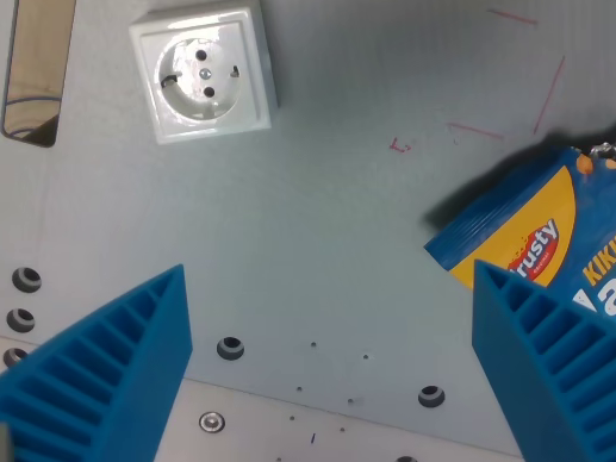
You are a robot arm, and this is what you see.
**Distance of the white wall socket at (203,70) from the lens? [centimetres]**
37.5 cm

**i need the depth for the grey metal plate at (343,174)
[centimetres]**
43.1 cm

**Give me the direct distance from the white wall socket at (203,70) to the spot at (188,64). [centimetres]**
0.8 cm

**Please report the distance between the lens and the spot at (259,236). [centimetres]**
44.7 cm

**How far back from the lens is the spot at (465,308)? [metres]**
0.463 m

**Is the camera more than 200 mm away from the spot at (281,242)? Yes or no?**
Yes

